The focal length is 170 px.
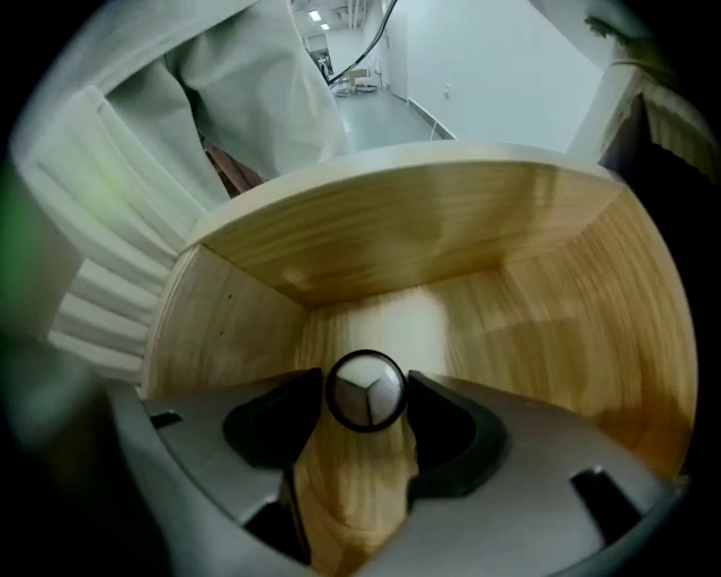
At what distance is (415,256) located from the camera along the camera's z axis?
0.091 m

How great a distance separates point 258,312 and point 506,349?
166 millimetres

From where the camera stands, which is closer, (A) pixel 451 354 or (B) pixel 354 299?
(A) pixel 451 354

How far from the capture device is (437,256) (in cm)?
9.4

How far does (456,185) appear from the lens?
0.167ft

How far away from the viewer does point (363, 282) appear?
4.30 inches

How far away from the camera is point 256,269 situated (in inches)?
2.91

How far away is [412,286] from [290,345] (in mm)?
104

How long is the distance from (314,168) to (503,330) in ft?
0.492

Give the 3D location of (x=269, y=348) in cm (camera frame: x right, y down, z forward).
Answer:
(-6.1, 3.8, 9.8)

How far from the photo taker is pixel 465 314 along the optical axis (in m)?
0.115

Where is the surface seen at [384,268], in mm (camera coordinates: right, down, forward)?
(11, -12, 98)

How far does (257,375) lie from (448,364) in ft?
0.407

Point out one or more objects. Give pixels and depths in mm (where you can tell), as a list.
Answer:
- wooden drawer (451, 236): 78 mm
- round makeup case (365, 390)

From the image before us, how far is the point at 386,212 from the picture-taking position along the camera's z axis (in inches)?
2.35

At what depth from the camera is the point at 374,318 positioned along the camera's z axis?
0.126 meters

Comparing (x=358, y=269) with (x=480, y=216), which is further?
(x=358, y=269)
